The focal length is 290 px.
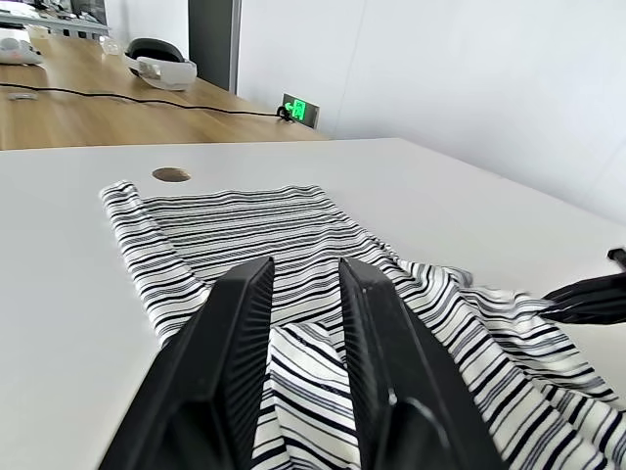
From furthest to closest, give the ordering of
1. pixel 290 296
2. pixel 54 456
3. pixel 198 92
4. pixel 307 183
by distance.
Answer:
pixel 198 92
pixel 307 183
pixel 290 296
pixel 54 456

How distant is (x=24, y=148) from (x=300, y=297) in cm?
42.3

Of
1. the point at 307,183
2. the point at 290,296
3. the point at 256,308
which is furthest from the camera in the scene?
the point at 307,183

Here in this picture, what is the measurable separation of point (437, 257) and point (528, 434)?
21.8 cm

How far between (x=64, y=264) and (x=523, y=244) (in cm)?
58.7

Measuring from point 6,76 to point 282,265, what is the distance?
786 millimetres

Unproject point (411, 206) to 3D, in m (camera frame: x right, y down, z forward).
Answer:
(0.162, -0.077, 0.500)

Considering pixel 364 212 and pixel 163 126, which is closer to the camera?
pixel 364 212

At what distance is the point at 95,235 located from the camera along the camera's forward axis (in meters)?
0.273

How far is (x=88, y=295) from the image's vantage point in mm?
220

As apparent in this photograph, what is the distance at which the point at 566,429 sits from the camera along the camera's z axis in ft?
0.655

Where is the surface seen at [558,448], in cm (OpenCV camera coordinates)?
(15.8, 12.9, 19.1)

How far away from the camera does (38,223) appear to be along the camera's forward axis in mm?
268

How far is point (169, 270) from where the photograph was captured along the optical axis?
254 millimetres

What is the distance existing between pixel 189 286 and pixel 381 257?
20.4 cm

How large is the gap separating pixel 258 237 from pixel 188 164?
0.202m

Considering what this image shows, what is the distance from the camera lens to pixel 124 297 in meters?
0.226

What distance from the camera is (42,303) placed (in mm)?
207

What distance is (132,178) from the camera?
1.215 feet

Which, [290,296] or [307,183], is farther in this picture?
[307,183]

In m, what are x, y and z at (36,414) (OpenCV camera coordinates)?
(-0.147, 0.086, 0.154)

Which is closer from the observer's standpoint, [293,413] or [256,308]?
[256,308]

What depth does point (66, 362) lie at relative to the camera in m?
0.179
